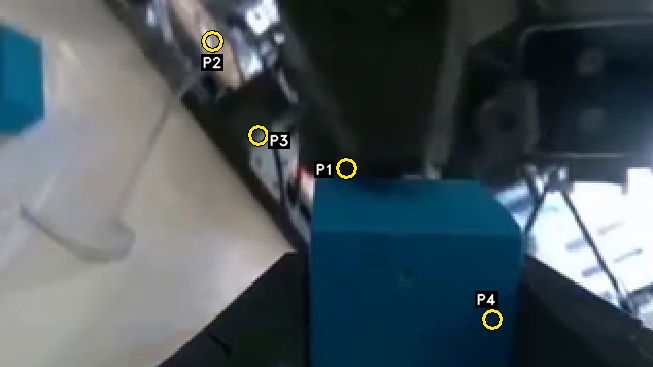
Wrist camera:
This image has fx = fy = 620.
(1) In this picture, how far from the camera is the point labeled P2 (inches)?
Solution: 26.4 inches
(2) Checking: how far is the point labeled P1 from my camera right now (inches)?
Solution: 4.4 inches
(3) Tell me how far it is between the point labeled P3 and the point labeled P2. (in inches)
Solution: 4.8 inches
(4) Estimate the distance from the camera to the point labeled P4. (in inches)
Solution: 3.5 inches
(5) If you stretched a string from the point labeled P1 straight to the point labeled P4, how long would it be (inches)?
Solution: 1.5 inches
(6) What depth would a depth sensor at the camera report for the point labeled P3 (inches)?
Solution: 24.9 inches
